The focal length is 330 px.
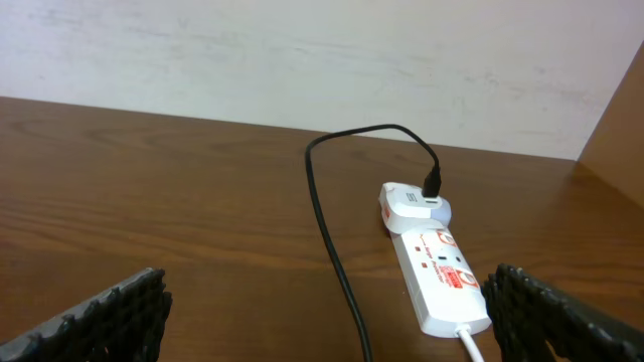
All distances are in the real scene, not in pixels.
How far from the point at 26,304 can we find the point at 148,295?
0.877 ft

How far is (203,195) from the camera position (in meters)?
0.405

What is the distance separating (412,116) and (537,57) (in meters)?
0.226

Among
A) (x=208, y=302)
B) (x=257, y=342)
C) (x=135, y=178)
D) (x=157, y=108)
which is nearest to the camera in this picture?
(x=257, y=342)

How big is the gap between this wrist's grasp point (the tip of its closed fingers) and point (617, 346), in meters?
0.065

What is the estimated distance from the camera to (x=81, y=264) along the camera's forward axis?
0.297 meters

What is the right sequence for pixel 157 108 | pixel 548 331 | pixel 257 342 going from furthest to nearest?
pixel 157 108 > pixel 257 342 > pixel 548 331

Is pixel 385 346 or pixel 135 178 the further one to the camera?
pixel 135 178

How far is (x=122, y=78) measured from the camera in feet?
1.852

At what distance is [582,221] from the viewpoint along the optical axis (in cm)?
45.5

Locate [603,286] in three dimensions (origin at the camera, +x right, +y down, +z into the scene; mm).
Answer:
(308, 116, 350)

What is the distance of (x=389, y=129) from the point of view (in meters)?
0.616

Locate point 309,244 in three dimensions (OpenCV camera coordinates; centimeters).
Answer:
(-1.0, 7.0, 34.9)

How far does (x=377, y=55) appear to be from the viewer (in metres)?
0.550

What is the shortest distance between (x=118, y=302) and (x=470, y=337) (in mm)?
276

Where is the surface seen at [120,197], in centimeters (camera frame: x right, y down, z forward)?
(-23.8, 2.2, 38.8)

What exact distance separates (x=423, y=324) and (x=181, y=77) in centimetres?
52.9

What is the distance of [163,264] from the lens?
1.007ft

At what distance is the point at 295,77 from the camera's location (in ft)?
1.861

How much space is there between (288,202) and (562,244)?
0.348 meters

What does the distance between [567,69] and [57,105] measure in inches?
35.72

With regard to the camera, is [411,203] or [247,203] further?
[247,203]

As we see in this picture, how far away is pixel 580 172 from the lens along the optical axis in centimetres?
59.7

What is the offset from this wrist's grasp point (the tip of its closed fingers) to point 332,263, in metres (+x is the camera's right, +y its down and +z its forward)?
(0.014, 0.051, 0.235)

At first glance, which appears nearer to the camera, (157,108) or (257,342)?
(257,342)

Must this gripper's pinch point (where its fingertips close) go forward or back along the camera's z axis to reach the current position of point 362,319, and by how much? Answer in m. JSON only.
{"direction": "forward", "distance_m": 0.183}

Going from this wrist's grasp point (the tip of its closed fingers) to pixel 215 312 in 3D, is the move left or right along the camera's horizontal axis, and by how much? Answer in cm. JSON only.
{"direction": "left", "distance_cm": 8.5}
